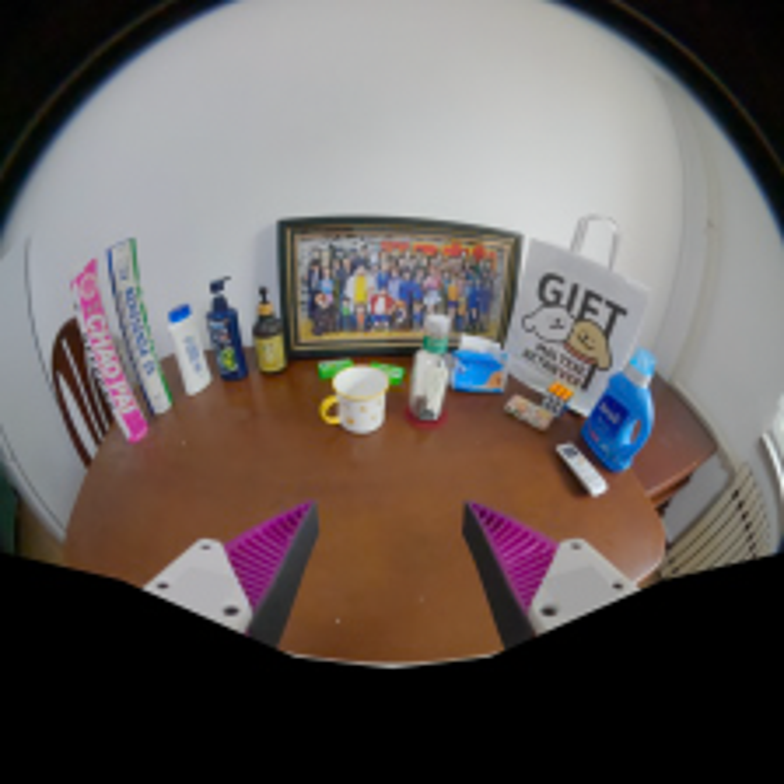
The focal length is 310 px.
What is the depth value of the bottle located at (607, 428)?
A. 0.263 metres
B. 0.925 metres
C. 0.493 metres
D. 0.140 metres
C
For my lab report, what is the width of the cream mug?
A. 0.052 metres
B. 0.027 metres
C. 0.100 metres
C
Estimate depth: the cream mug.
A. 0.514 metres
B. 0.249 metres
A
